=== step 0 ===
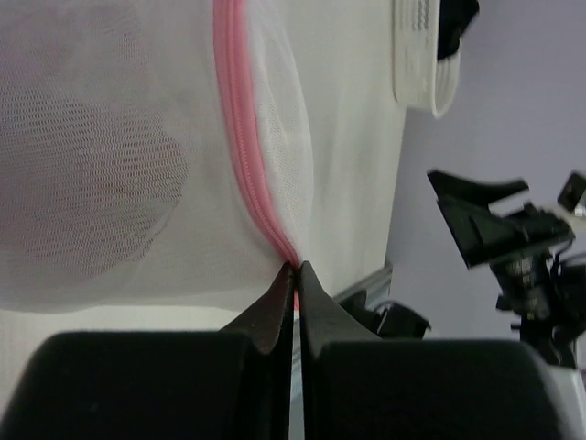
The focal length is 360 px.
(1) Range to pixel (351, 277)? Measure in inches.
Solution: 28.3 inches
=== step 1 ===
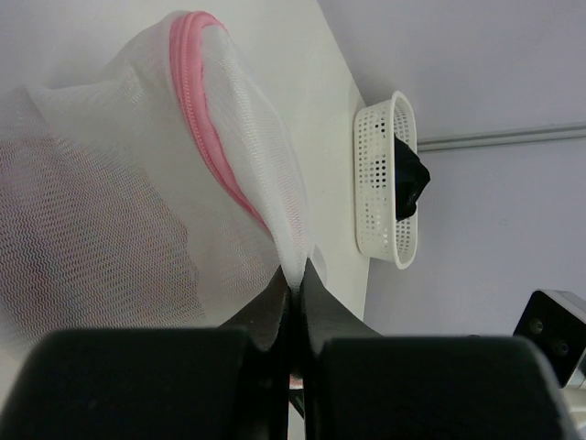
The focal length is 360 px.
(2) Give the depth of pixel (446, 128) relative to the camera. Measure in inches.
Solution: 33.8 inches
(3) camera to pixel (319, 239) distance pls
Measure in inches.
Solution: 22.7 inches
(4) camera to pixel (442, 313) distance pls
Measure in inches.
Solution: 30.4 inches
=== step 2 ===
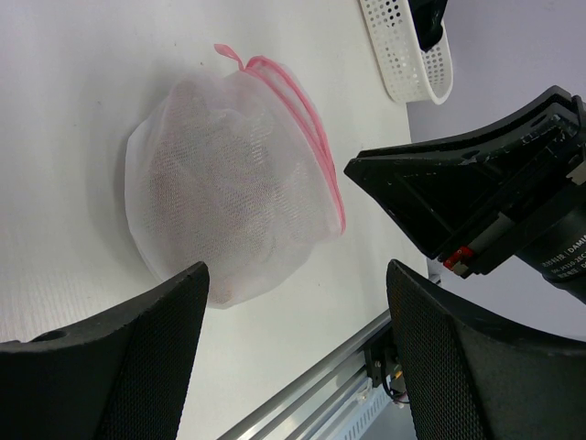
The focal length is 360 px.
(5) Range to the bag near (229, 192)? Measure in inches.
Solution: 9.5 inches
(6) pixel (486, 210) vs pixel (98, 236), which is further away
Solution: pixel (98, 236)
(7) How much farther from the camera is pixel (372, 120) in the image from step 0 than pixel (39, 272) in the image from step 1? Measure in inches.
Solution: 18.9 inches
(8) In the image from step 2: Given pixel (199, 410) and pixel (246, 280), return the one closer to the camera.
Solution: pixel (246, 280)
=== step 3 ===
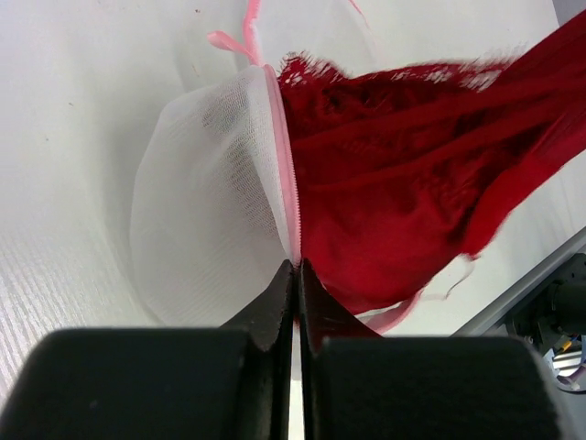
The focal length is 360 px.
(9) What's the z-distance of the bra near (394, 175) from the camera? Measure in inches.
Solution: 6.7 inches
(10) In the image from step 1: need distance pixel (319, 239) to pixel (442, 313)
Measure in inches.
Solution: 15.0 inches
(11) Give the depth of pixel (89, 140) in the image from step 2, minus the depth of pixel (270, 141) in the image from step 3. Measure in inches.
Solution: 4.0 inches
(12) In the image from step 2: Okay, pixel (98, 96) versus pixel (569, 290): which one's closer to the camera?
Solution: pixel (569, 290)
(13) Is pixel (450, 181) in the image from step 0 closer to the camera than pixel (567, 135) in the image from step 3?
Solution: no
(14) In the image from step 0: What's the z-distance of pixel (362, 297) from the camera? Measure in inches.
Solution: 30.3 inches
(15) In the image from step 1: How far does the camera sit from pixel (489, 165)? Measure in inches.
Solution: 32.9 inches
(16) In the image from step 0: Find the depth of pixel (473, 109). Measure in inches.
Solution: 32.1 inches
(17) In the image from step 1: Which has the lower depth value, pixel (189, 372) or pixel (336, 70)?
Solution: pixel (189, 372)
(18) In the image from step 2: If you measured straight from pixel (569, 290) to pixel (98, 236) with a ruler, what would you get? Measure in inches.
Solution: 11.7 inches
